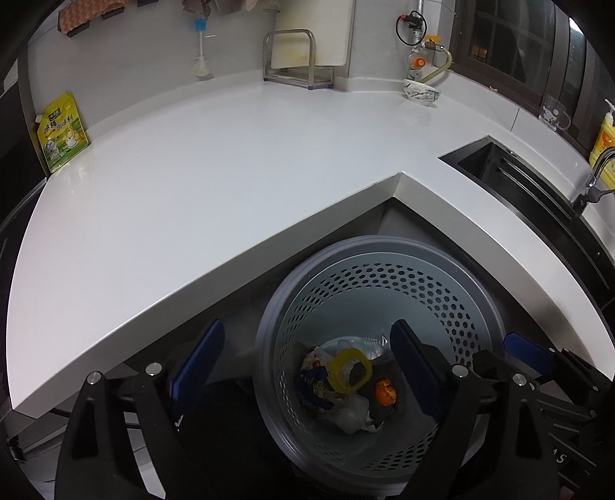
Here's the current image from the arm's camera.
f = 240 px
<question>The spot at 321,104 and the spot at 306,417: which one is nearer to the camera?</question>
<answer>The spot at 306,417.</answer>
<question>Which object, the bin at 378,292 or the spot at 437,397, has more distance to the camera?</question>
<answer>The bin at 378,292.</answer>
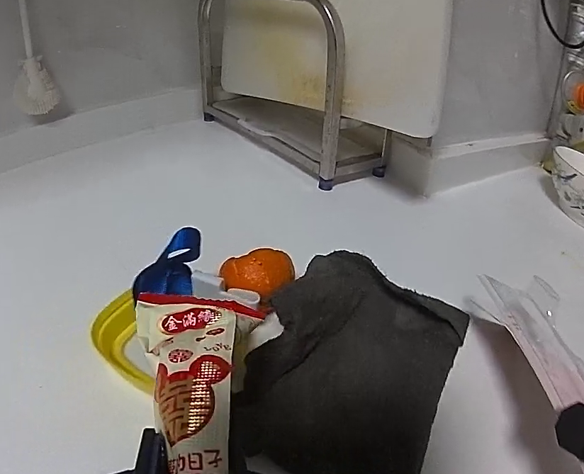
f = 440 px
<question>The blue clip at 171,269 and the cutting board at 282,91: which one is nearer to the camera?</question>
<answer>The blue clip.</answer>
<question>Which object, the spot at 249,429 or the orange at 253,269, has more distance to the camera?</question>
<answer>The orange at 253,269.</answer>
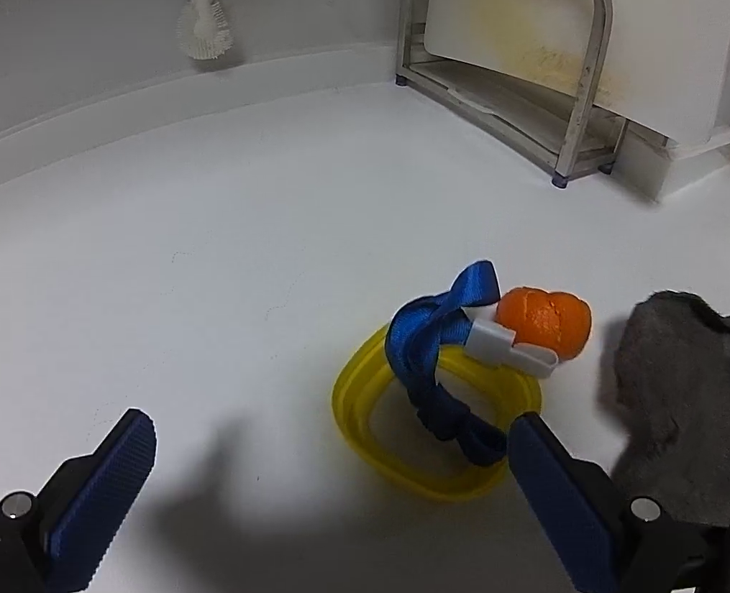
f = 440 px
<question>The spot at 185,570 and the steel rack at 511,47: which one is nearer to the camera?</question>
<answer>The spot at 185,570.</answer>
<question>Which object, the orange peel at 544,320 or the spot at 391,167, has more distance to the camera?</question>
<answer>The spot at 391,167.</answer>
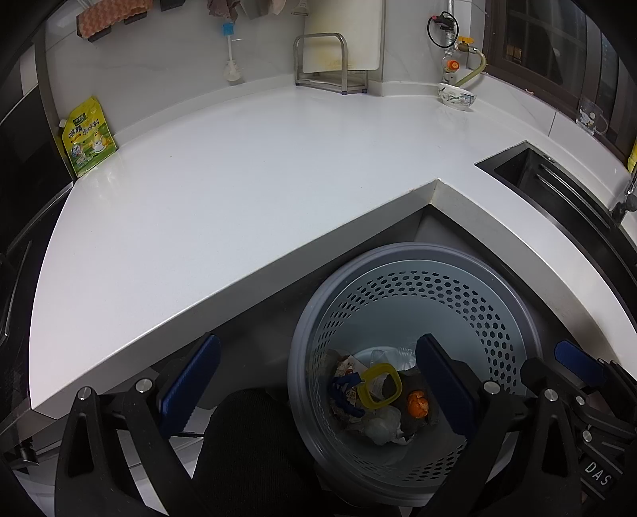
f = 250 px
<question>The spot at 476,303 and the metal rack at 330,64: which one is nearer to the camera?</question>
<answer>The spot at 476,303.</answer>
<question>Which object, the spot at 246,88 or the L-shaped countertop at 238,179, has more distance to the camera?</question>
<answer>The spot at 246,88.</answer>
